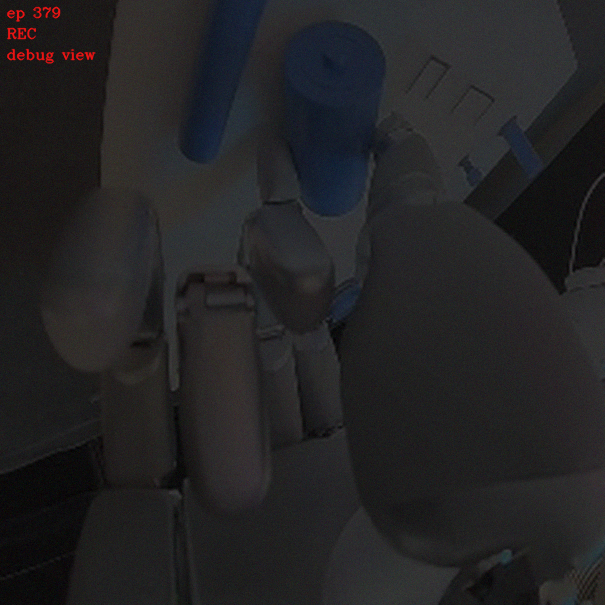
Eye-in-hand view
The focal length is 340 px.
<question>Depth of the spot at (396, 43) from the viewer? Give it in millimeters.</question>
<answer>119</answer>
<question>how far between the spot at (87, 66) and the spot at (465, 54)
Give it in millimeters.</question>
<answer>172</answer>
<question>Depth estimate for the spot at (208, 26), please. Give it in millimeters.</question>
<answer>73</answer>
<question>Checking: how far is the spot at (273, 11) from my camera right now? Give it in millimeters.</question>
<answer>87</answer>
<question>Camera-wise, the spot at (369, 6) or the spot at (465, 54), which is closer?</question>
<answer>spot at (369, 6)</answer>
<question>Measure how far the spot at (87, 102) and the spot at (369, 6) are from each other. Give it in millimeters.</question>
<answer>98</answer>
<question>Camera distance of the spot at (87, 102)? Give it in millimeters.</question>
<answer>86</answer>
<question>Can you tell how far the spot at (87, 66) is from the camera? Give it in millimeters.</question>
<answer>78</answer>
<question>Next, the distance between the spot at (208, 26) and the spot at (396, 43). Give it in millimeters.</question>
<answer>84</answer>
